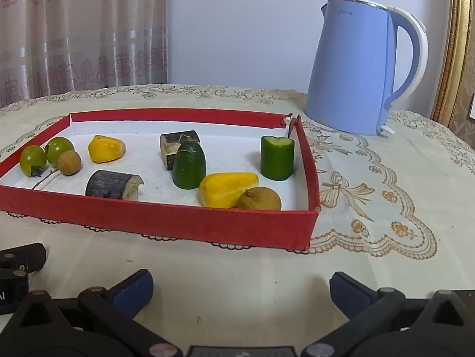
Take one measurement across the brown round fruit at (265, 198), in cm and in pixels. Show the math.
True size ≈ 2.9 cm
Opposite edges: (239, 197), (280, 199)
Apparent size = √((280 − 239)² + (199 − 197)²) = 41 px
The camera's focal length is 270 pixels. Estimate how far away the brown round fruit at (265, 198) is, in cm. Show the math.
Depth = focal length × true size / apparent size = 270 × 2.9 / 41 = 19.1 cm
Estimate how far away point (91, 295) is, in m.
0.08
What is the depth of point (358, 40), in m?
0.33
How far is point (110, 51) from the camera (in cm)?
96.1
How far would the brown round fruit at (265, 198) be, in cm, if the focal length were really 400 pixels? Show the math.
Depth = focal length × true size / apparent size = 400 × 2.9 / 41 = 28.3 cm
